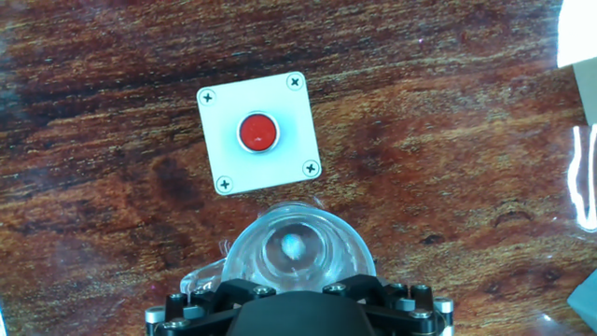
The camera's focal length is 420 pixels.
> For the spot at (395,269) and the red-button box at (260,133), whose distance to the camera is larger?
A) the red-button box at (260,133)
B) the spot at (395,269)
B) the spot at (395,269)
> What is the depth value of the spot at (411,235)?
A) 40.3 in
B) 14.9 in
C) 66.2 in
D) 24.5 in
B) 14.9 in
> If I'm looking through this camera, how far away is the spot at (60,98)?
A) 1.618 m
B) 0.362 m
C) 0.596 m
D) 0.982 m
B) 0.362 m
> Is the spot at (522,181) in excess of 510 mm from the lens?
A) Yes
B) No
B) No
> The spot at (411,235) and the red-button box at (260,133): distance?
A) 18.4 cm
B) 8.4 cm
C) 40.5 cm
A) 18.4 cm
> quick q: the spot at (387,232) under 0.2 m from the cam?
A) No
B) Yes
A) No
